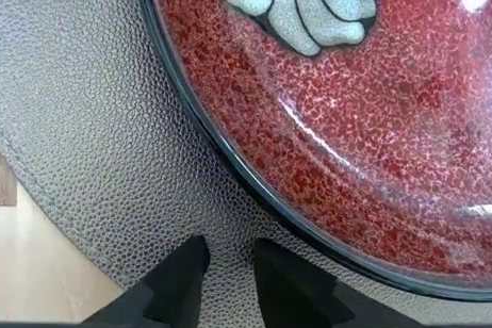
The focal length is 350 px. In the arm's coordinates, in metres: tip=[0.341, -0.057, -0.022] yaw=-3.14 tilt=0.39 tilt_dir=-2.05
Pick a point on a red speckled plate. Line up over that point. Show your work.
Red speckled plate: at (360, 97)
Spot straight below the gripper: (228, 255)
Gap right in the image ≈ 0.043 m
Gap up in the image ≈ 0.051 m
Image right, in the arm's axes = (cos(yaw), sin(yaw)) = (cos(-3.14), sin(-3.14)) = (-1.000, -0.002)
Image up, in the arm's axes = (-sin(yaw), cos(yaw)) = (0.002, -1.000)
Move = gap right · image right + gap up · image up = 0.043 · (-1.000, -0.002) + 0.051 · (0.002, -1.000) = (-0.043, -0.051) m
Target = tip + move = (0.341, -0.057) + (-0.043, -0.051) = (0.298, -0.108) m
Distance to move = √((-0.043)² + (-0.051)²) = 0.067 m
Lined up to begin with (within 0.02 m)? 0.067 ≥ 0.02, so no
